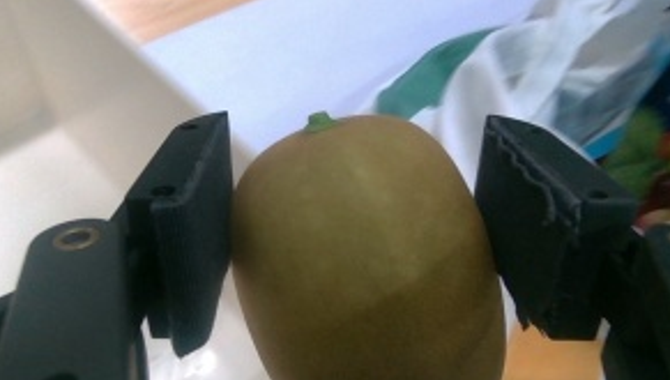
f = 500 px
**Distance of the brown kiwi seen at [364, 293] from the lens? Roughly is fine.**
0.09 meters

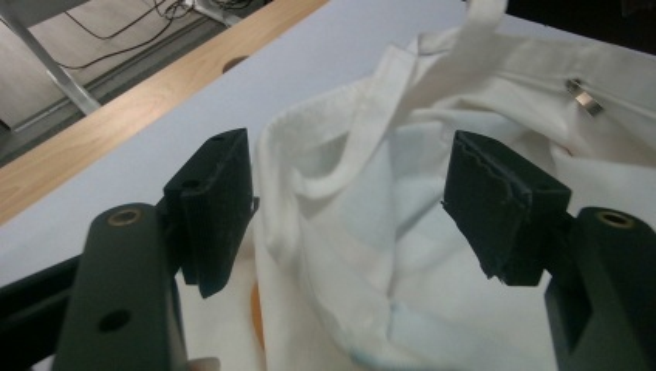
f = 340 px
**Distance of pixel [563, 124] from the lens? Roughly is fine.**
0.25 meters

